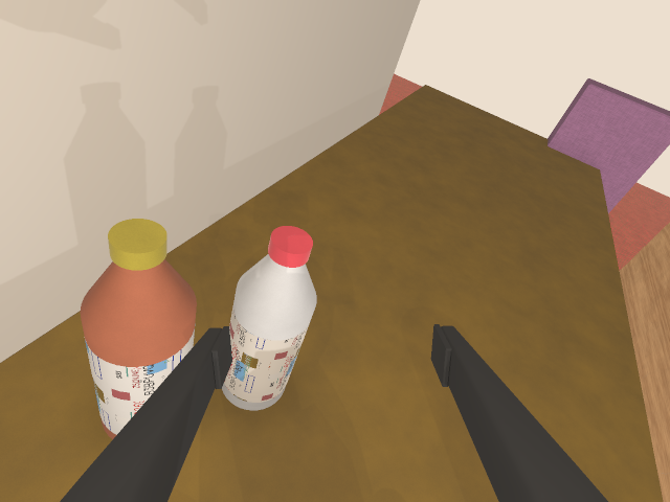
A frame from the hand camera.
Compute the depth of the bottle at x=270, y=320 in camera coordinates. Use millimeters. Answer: approximately 291 mm
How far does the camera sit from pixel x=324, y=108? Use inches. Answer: approximately 40.1 in
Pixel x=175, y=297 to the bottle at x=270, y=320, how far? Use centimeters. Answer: approximately 7.0 cm
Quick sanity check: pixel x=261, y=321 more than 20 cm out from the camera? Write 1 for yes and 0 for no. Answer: 1
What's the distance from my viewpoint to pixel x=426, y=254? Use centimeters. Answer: approximately 63.6 cm
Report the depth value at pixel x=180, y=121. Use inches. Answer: approximately 22.7 in
